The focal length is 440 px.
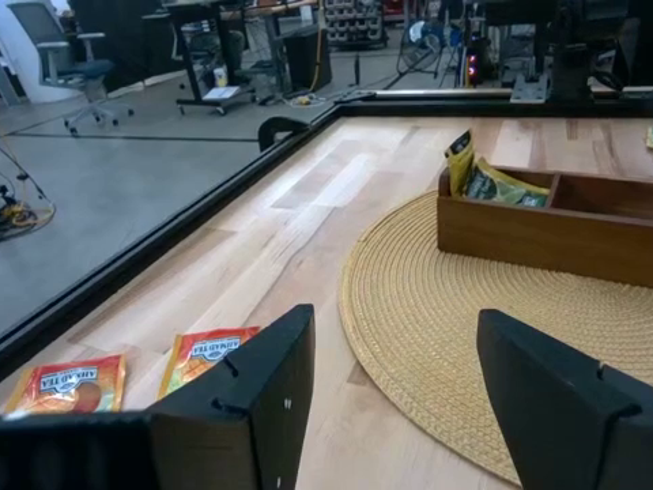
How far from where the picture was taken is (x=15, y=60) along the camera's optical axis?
4743 mm

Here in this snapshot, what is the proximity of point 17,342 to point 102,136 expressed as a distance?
428.2 cm

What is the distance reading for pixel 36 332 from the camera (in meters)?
0.329

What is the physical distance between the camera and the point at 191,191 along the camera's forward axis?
8.929ft

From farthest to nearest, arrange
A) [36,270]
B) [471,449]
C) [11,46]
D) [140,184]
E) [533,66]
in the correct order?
[11,46] → [140,184] → [36,270] → [533,66] → [471,449]

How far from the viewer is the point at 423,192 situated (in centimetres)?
45.2

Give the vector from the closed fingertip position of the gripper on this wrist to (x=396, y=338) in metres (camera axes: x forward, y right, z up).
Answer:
(0.174, 0.027, -0.040)

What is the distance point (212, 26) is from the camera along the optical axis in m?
3.981

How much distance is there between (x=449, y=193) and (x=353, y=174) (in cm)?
18.2

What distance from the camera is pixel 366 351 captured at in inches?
10.86

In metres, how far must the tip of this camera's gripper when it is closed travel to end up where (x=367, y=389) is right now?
0.156

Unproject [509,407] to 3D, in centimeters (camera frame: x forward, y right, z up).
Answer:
(8.7, 3.7, -3.3)

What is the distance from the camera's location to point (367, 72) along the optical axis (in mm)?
4361

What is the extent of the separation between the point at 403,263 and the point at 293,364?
0.282 meters

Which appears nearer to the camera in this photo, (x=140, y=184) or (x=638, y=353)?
(x=638, y=353)

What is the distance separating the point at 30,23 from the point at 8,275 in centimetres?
254.2

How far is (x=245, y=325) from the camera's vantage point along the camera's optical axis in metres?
0.317

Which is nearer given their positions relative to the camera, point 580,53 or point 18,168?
point 580,53

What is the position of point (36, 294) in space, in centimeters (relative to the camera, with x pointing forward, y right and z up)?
(200.5, -125.9, -21.7)

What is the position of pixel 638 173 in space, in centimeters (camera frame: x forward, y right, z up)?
(42.1, 31.7, 7.3)

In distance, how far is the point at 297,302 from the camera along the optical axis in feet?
1.079

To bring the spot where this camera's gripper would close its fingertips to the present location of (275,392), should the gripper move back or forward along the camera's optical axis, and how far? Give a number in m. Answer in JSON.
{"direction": "back", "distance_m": 0.039}

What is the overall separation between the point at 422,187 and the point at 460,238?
12.8 cm

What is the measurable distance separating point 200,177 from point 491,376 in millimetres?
2957

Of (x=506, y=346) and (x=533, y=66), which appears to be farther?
(x=533, y=66)

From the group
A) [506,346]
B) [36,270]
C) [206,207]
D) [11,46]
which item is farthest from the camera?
[11,46]

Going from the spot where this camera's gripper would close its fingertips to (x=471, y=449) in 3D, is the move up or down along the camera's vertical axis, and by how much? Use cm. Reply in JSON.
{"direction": "down", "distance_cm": 8.0}
